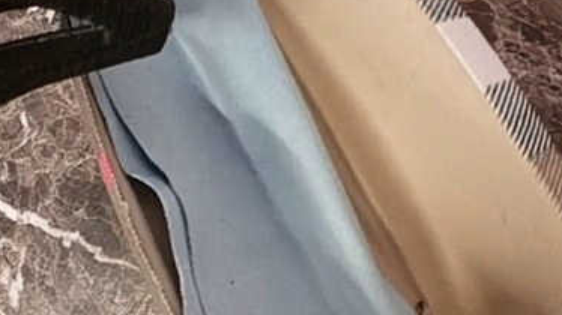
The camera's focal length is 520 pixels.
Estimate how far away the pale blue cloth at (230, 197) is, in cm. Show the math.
Actual size: about 4.4 cm
Edge pixels: (170, 227), (325, 150)
Size in pixels = sqrt((325 - 170)^2 + (227 - 150)^2) = 173 px
Distance from the camera = focal length * actual size / size in pixels = 520 * 4.4 / 173 = 13.2 cm
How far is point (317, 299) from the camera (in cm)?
12.5
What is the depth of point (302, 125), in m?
0.136
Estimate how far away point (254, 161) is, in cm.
13.7
